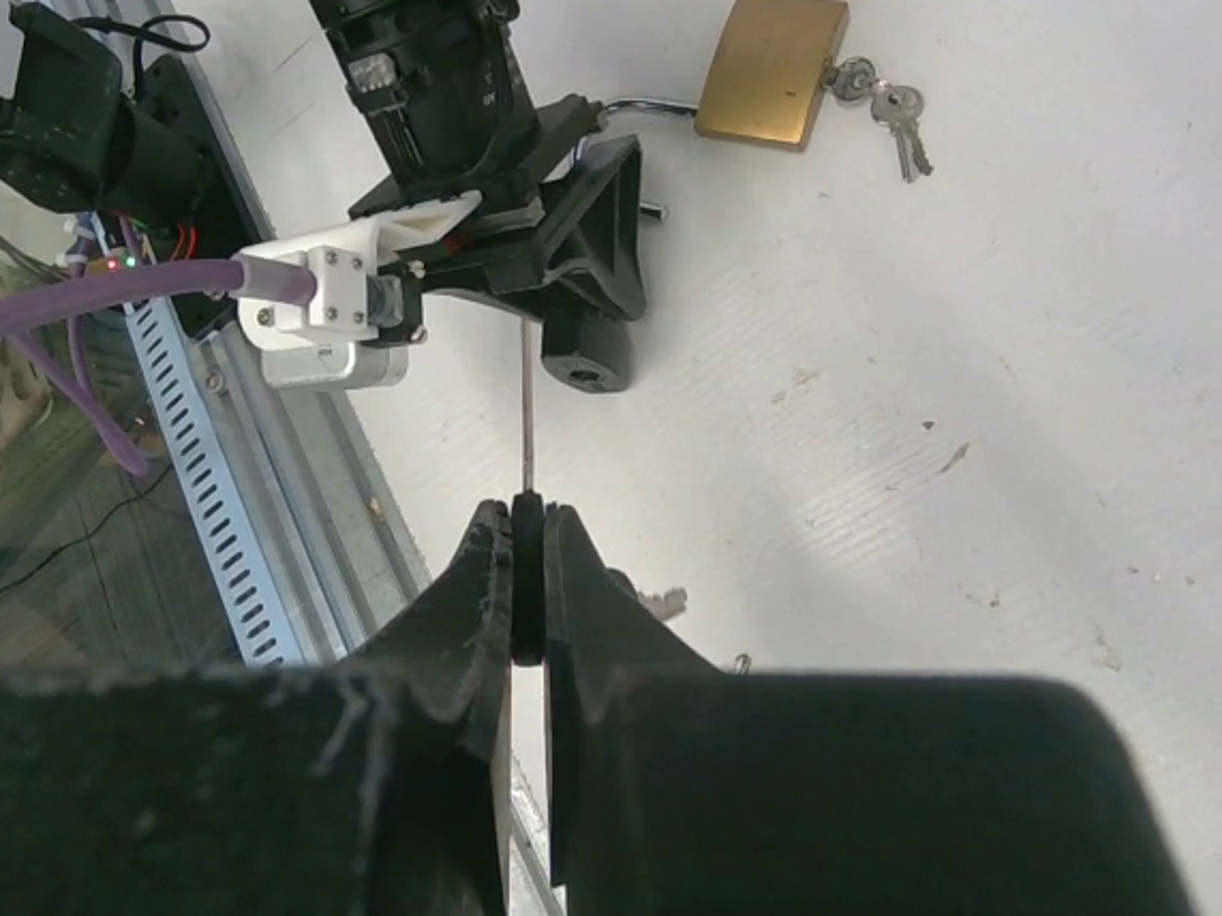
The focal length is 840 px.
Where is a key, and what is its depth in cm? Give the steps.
Pixel: (895, 105)
Edges: (895, 86), (906, 180)
Apparent size = √((906 - 895)² + (180 - 86)²) = 95 px
Physical size ≈ 4.2 cm
Distance = focal length · physical size / apparent size = 840 · 4.2 / 95 = 37.1 cm
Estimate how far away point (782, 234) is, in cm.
37.0
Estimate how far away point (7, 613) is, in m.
0.771
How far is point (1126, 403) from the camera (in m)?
0.308
